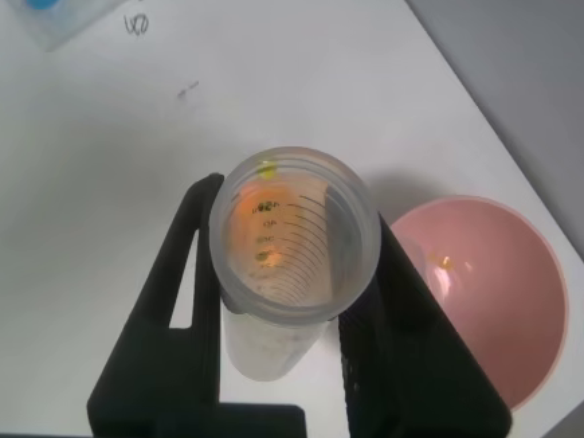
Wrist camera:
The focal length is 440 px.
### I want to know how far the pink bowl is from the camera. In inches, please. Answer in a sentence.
Its depth is about 12.8 inches.

